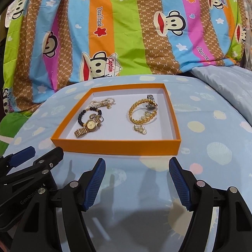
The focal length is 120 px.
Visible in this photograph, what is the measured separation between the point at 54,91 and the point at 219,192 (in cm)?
78.7

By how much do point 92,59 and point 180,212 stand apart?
2.069ft

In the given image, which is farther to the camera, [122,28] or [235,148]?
[122,28]

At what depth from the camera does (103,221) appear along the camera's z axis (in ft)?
0.343

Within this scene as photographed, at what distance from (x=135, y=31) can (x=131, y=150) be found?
62.9cm

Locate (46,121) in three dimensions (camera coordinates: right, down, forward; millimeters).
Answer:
(-231, -16, 294)

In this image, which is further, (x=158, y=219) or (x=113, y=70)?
(x=113, y=70)

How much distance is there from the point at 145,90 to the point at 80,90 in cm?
25.7

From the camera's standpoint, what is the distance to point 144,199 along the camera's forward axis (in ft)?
0.396

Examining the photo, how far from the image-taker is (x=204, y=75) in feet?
1.212

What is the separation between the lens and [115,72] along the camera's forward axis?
21.11 inches

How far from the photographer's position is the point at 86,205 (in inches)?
2.45

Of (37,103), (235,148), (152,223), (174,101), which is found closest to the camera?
(152,223)

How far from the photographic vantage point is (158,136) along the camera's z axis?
196 millimetres

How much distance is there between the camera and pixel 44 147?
0.214m

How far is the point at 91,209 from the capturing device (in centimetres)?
11.6

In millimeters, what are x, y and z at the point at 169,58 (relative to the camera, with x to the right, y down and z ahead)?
(199, -323, 483)
